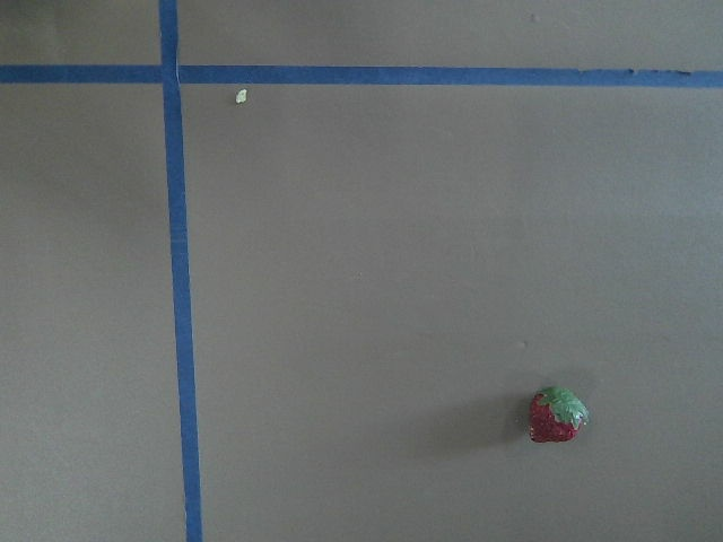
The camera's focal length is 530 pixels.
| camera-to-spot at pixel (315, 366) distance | 31.7 centimetres |
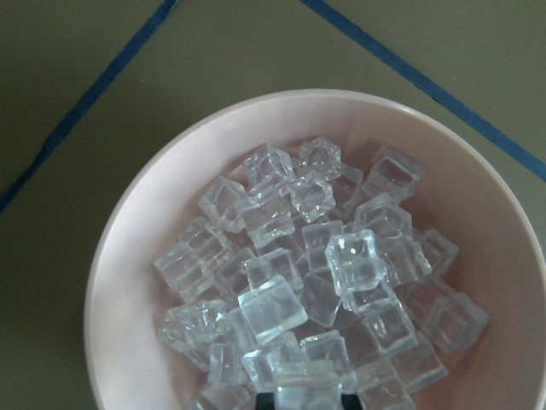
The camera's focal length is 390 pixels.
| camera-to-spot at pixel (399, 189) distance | 21.2 centimetres |
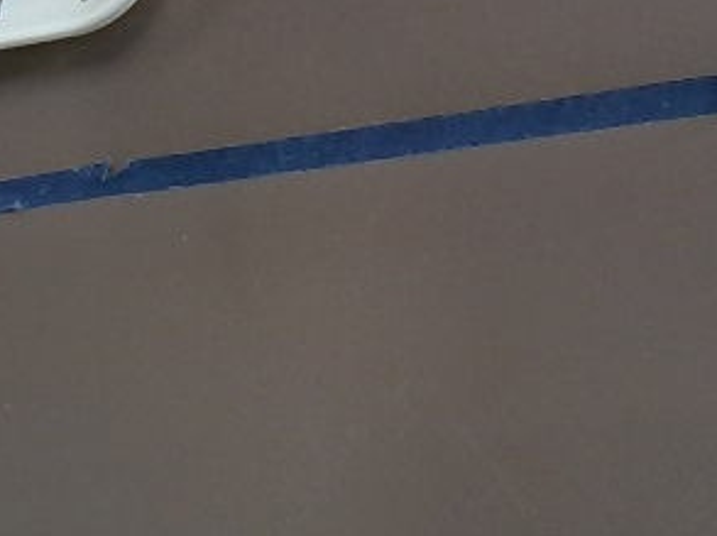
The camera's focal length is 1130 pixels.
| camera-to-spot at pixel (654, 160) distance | 28.9 centimetres |
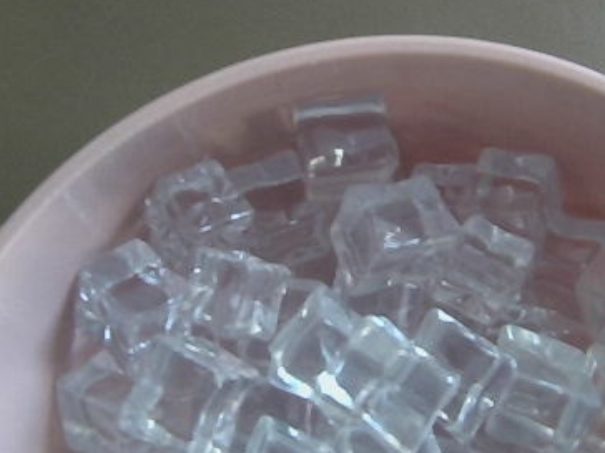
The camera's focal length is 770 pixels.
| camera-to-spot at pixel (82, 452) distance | 20.9 centimetres |
